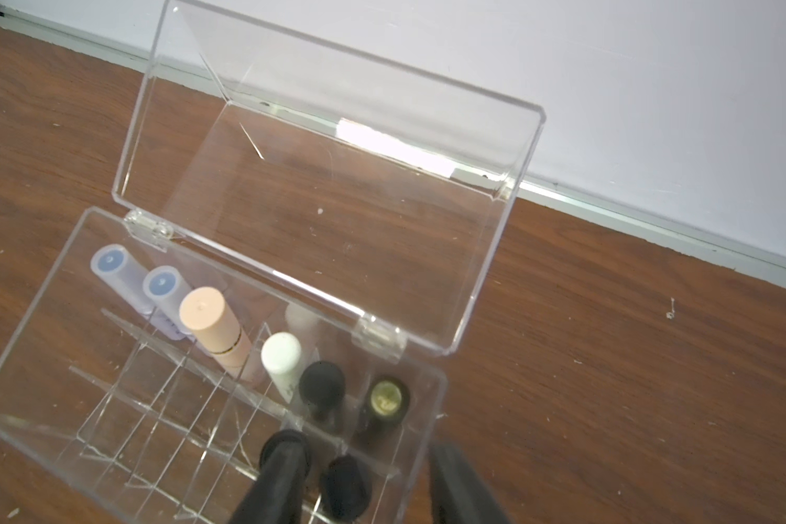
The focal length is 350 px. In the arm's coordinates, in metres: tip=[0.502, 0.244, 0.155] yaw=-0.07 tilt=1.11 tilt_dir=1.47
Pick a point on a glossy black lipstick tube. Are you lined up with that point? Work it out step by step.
Glossy black lipstick tube: pixel (346, 490)
Spot straight below the gripper: (342, 485)
Offset right in the image ≈ 0.001 m
Offset up in the image ≈ -0.001 m
Image right, in the arm's axes = (cos(yaw), sin(yaw)) = (cos(-0.07), sin(-0.07)) = (0.998, -0.070)
Image up, in the arm's axes = (-sin(yaw), cos(yaw)) = (0.070, 0.998)
Move = offset right × image right + offset up × image up = 0.001 × (0.998, -0.070) + (-0.001) × (0.070, 0.998) = (0.001, -0.001) m
Goal = tip + move = (0.502, 0.244) + (0.001, -0.001) = (0.503, 0.243) m
Distance to move = √(0.001² + (-0.001)²) = 0.001 m
Lined up (within 0.02 m)? 0.001 < 0.02, so yes
